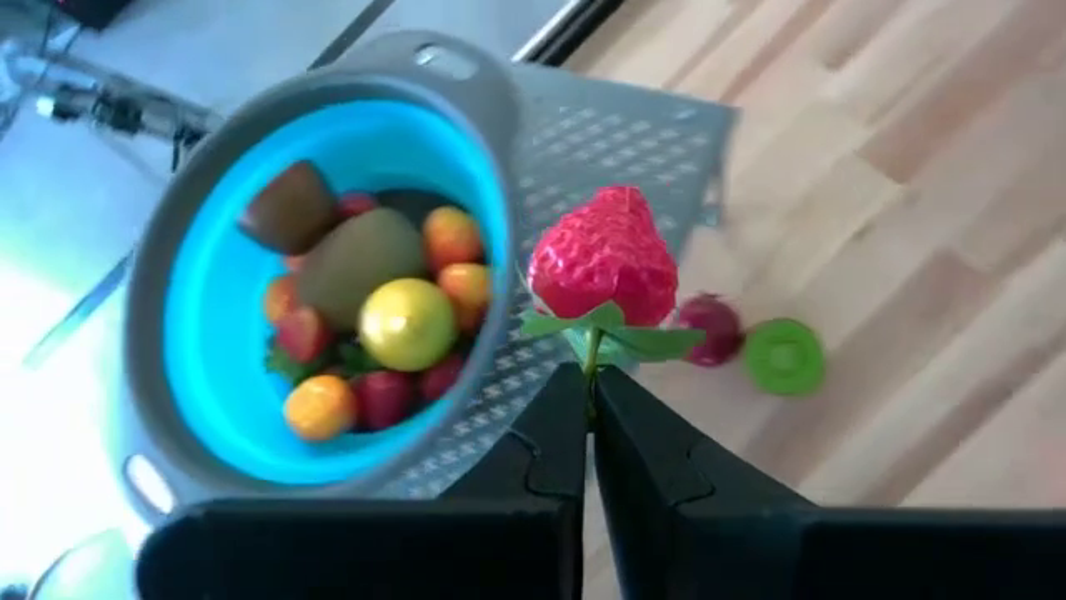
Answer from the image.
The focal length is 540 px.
Prompt: Suppose the frame were flipped horizontally; would the orange-yellow fruit at (320, 402) then be leftward of the red strawberry at (602, 260)?
Options: yes | no
Response: no

Prompt: Suppose a pointer is wrongly resting on the orange-yellow fruit at (320, 402) instead of the red strawberry at (602, 260). To fix it, should it slide right or left in the picture?
Options: right | left
Response: right

Prompt: If the red strawberry at (602, 260) were moved to exactly where the small orange fruit at (450, 232) is, would it look bigger in the photo?
Options: yes | no
Response: no

Prompt: First claim: the small orange fruit at (450, 232) is closer to the camera than the red strawberry at (602, 260). Second claim: the red strawberry at (602, 260) is closer to the camera than the small orange fruit at (450, 232). Which should be accepted, the first claim or the second claim?
Options: the second claim | the first claim
Response: the second claim

Prompt: With image rows numbered from the top starting at zero, is the row number of the small orange fruit at (450, 232) smaller than that of the orange-yellow fruit at (320, 402)?
Options: yes | no
Response: yes

